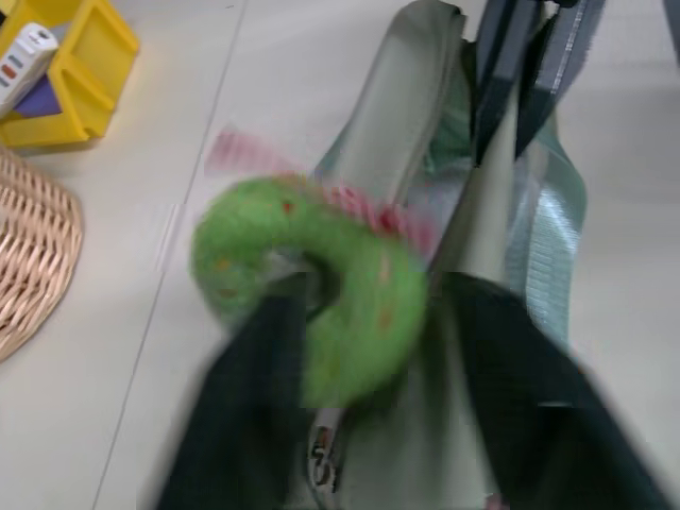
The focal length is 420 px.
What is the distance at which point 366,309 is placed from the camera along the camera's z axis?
3.64 inches

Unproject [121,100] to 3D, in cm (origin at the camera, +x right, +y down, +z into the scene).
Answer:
(-23.3, -16.8, 44.8)

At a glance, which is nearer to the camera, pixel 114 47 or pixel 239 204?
pixel 239 204

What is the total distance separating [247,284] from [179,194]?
28.7cm

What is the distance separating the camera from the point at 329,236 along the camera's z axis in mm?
103

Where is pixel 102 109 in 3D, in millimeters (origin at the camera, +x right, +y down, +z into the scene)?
(-240, -149, 424)

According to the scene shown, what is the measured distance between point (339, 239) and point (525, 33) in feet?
0.272

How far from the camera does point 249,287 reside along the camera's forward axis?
4.34 inches

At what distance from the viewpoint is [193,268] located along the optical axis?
0.111 meters

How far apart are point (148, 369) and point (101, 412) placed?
45mm

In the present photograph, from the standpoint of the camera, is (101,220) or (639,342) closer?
(639,342)

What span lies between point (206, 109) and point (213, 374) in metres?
0.380

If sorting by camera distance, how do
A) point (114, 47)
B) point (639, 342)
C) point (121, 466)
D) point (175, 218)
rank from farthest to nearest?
point (114, 47) > point (175, 218) > point (121, 466) > point (639, 342)

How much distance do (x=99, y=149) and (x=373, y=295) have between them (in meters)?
0.432

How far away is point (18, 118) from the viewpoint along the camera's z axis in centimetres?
41.3

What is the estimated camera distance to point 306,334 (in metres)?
0.093

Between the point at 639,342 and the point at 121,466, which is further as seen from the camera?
the point at 121,466

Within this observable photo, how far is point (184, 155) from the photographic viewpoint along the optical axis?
384 millimetres

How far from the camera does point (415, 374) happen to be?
103 mm

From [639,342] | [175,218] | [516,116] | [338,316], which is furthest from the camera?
[175,218]

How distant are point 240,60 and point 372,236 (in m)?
0.388

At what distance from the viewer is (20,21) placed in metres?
0.456

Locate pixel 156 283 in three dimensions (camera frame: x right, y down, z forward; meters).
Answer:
(-0.144, 0.021, 0.333)
